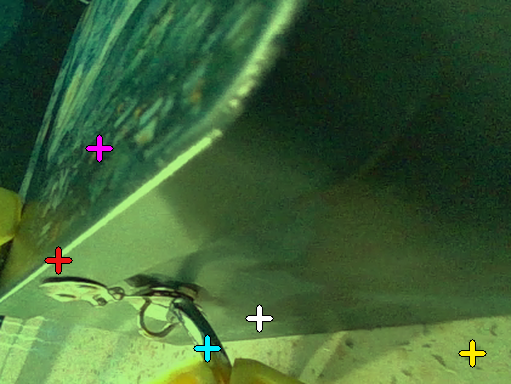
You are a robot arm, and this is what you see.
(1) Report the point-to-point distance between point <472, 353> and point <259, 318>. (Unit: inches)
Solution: 1.9
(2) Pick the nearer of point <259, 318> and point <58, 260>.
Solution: point <58, 260>
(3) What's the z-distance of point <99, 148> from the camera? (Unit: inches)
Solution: 2.9
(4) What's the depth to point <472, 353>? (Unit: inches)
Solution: 3.6
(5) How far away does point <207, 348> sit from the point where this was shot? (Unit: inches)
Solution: 3.5
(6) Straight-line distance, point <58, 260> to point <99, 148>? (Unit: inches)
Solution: 0.8
